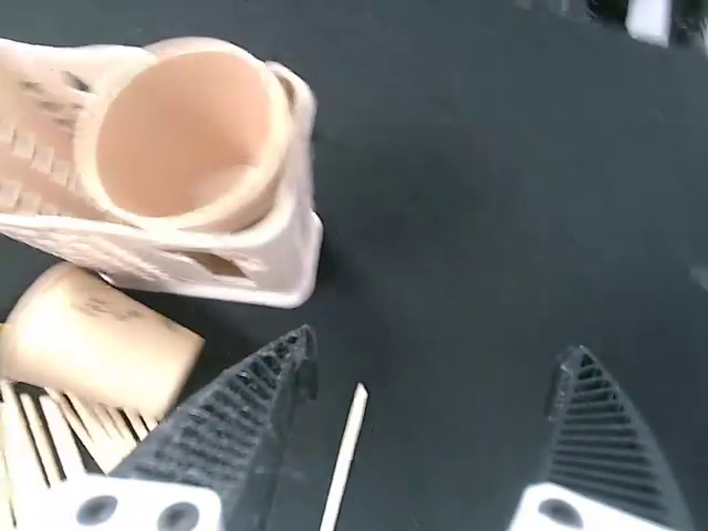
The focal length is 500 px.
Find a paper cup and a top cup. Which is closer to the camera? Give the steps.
Paper cup: pixel (77, 336), depth ≈ 26.5 cm
Top cup: pixel (183, 137), depth ≈ 22.2 cm
Compare the depths: 22.2 < 26.5
Closer: top cup
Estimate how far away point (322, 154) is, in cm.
35.6
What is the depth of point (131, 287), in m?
0.328
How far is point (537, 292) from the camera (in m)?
0.340
